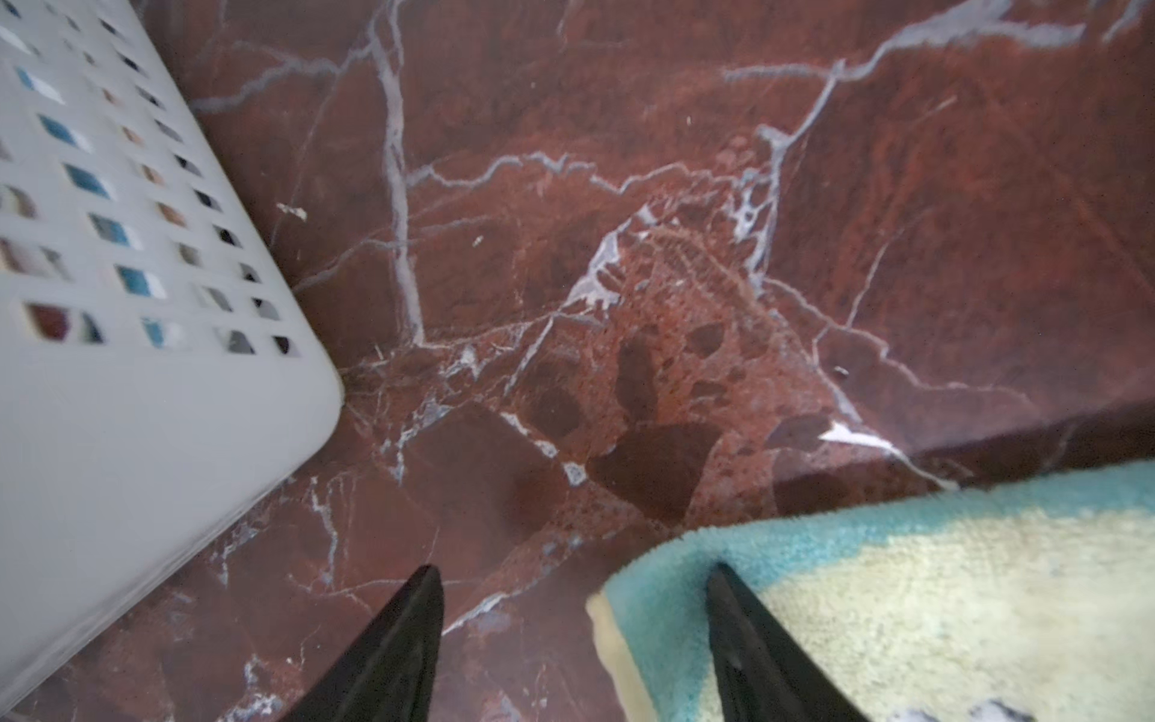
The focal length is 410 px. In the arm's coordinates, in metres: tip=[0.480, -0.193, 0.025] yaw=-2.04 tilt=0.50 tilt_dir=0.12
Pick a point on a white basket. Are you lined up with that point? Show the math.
White basket: pixel (125, 407)
Spot straight below the gripper: (587, 563)
Gap right in the picture ≈ -0.056 m
Gap up in the picture ≈ 0.046 m
Picture right, in the arm's axes = (cos(yaw), sin(yaw)) = (cos(-2.04), sin(-2.04)) = (-0.452, -0.892)
Picture up, in the arm's axes = (-sin(yaw), cos(yaw)) = (0.892, -0.452)
Move = gap right · picture right + gap up · picture up = -0.056 · (-0.452, -0.892) + 0.046 · (0.892, -0.452) = (0.066, 0.029) m
Target = tip + move = (0.480, -0.193) + (0.066, 0.029) = (0.546, -0.164) m
Distance to move = √(0.066² + 0.029²) = 0.072 m
Lined up (within 0.02 m)? 0.072 ≥ 0.02, so no
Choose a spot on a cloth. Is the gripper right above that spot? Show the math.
Cloth: pixel (937, 594)
Spot straight below the gripper: (587, 563)
Gap right in the picture ≈ 0.074 m
Gap up in the picture ≈ 0.007 m (measured in the arm's xy plane; from this camera angle, the point appears below the landing spot)
Picture right, in the arm's axes = (cos(yaw), sin(yaw)) = (cos(-2.04), sin(-2.04)) = (-0.452, -0.892)
Picture up, in the arm's axes = (-sin(yaw), cos(yaw)) = (0.892, -0.452)
Move = gap right · picture right + gap up · picture up = 0.074 · (-0.452, -0.892) + 0.007 · (0.892, -0.452) = (-0.027, -0.069) m
Target = tip + move = (0.480, -0.193) + (-0.027, -0.069) = (0.453, -0.262) m
Distance to move = √((-0.027)² + (-0.069)²) = 0.074 m
Lined up (within 0.02 m)? 0.074 ≥ 0.02, so no
